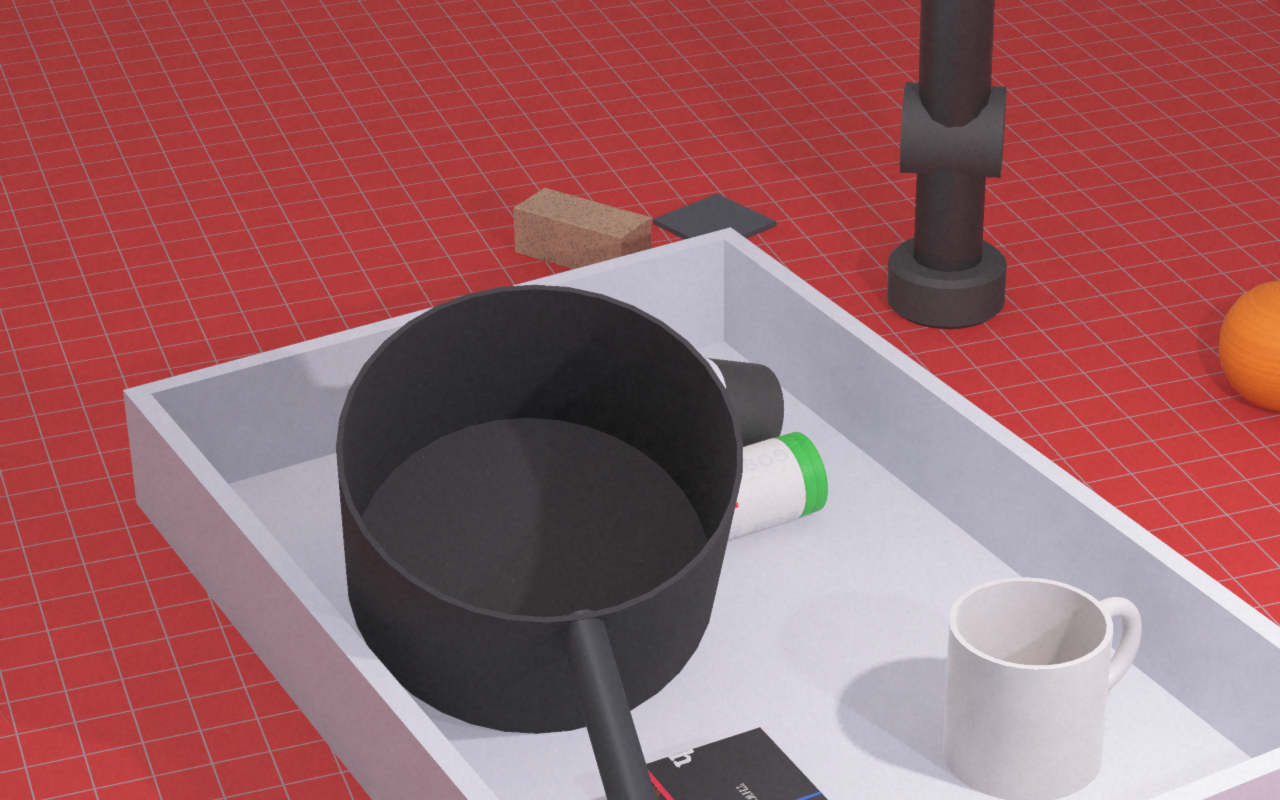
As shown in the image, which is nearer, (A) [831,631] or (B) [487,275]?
(A) [831,631]

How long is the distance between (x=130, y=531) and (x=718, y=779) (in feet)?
1.40

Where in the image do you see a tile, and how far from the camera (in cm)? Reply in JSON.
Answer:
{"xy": [714, 218], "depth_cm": 193.1}

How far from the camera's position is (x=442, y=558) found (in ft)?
4.83

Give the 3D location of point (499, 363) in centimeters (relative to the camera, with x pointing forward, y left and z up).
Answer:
(148.5, 7.4, 1.9)

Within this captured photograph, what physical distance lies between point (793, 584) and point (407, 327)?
0.886 feet

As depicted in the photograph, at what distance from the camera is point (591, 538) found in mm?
1486

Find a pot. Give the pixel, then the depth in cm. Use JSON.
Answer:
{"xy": [538, 512], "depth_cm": 149.4}

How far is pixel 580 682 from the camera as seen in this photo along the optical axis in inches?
51.49

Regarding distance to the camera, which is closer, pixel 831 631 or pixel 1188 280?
pixel 831 631

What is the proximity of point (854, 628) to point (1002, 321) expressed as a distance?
0.37 meters

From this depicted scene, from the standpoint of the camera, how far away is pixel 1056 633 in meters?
1.41

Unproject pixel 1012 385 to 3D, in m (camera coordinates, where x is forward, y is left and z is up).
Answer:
(1.732, -0.229, 0.009)

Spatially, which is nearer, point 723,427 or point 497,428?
point 723,427

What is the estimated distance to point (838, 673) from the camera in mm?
1464

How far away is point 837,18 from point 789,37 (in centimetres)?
5.5

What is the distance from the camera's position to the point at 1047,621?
1404 millimetres

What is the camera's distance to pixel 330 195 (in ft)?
6.50

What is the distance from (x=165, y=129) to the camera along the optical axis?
6.834 ft
